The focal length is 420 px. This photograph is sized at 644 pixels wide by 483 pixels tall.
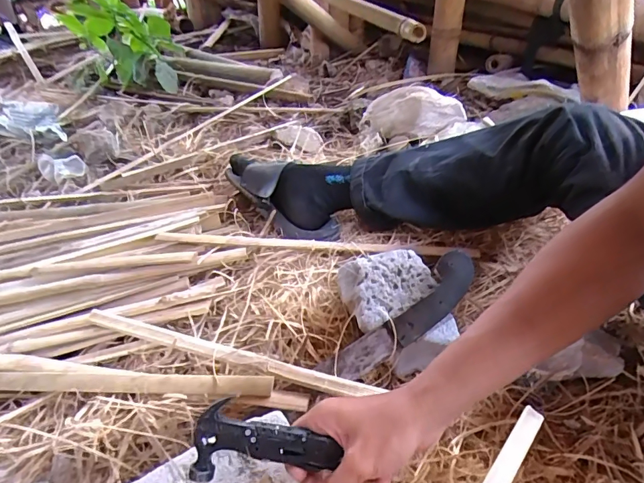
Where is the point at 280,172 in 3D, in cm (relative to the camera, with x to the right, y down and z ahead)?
(-7.1, -12.0, 74.9)

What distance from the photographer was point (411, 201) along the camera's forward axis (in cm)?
65.8

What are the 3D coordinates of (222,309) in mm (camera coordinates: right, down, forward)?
(-146, 101, 632)

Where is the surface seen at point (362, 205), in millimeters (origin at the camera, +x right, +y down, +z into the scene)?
(69, -59, 707)

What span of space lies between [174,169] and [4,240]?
347mm

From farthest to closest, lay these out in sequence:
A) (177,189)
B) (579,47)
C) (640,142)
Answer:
1. (177,189)
2. (579,47)
3. (640,142)

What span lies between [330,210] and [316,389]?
338 millimetres

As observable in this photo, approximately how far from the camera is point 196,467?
357mm

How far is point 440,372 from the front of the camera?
346 millimetres

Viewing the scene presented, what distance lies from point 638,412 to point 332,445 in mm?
387

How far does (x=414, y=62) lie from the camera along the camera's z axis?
1447mm

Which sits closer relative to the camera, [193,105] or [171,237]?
[171,237]

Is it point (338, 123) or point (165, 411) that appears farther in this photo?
point (338, 123)

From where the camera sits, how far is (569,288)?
33.7cm

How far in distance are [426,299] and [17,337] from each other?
0.572 meters

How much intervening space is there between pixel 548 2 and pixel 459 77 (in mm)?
302

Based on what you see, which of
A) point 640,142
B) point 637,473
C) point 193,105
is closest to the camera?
point 637,473

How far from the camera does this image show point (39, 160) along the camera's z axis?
1.061 meters

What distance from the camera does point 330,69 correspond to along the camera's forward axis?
150.7 centimetres

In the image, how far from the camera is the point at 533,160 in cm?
59.8

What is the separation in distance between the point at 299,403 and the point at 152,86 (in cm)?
134.7

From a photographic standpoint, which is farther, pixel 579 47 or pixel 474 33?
pixel 474 33

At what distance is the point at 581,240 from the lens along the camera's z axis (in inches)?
13.80
